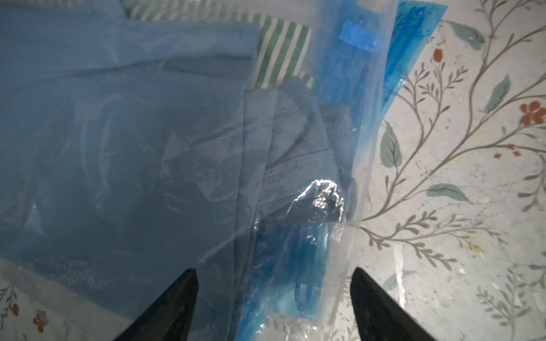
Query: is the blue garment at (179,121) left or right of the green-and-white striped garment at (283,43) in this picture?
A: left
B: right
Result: A
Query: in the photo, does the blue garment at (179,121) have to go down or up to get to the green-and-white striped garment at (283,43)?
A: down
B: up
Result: B
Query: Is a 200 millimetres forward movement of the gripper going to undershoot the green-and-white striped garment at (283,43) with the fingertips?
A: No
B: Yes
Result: A
